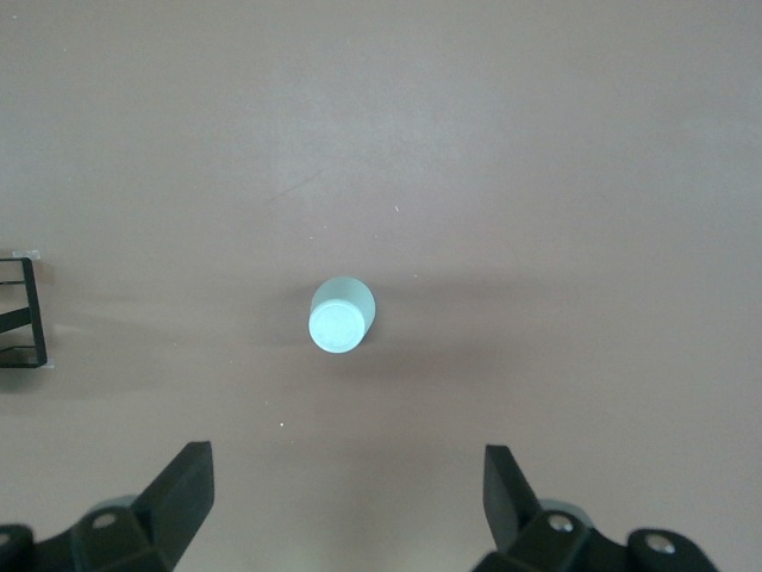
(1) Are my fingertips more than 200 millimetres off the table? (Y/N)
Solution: Y
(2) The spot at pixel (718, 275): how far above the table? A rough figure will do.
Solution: 0 millimetres
